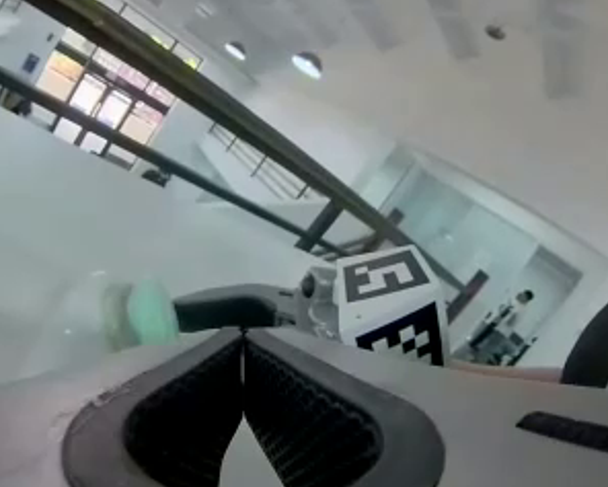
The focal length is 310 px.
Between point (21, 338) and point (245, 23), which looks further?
point (245, 23)

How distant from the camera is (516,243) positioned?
525.7cm

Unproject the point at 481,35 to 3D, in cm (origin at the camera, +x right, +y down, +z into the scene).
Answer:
(263.8, -270.4, 358.3)

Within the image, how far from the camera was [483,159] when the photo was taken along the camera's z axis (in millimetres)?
4175

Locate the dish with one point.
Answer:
(81,311)

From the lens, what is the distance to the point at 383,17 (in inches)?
169.04

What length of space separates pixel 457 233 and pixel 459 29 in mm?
3555

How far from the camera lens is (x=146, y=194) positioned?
2.019ft

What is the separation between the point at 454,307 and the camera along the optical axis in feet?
12.467

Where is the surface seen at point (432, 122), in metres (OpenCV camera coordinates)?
(2.113, -1.840, 4.681)

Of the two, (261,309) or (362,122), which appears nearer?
(261,309)

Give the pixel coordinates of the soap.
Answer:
(148, 315)

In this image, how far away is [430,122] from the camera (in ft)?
15.423

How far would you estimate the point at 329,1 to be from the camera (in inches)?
174.82

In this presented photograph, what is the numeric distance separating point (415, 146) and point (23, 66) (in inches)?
323.36

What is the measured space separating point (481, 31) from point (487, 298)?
427.6cm

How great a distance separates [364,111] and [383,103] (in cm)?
36.8

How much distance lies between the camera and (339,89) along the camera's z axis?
18.942 feet
